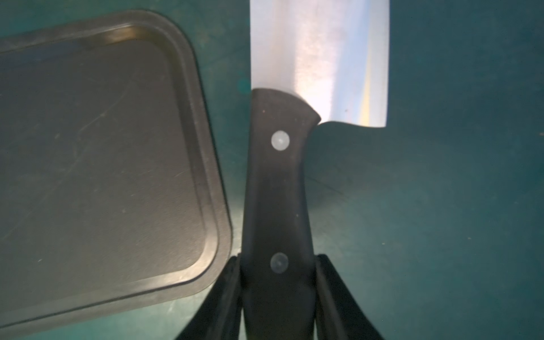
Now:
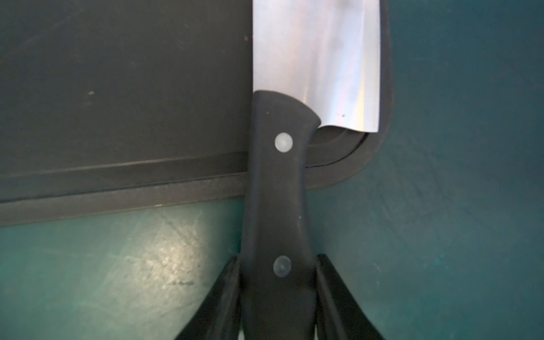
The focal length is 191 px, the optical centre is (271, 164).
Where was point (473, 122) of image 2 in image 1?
hidden
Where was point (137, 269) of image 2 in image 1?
out of view
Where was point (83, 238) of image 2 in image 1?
out of view
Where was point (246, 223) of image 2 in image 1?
moved
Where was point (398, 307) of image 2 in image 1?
out of view
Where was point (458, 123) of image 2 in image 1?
hidden
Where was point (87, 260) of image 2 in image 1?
out of view
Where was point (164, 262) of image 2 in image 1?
out of view
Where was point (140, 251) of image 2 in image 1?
out of view
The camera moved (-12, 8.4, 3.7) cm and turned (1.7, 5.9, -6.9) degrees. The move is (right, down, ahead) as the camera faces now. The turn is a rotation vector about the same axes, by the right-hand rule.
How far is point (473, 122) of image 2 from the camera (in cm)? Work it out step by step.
Same point in image 1: hidden, so can't triangulate
Estimated depth ~ 11.6 cm
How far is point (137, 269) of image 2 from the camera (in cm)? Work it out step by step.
Same point in image 1: out of view, so can't triangulate
Estimated depth ~ 9.3 cm
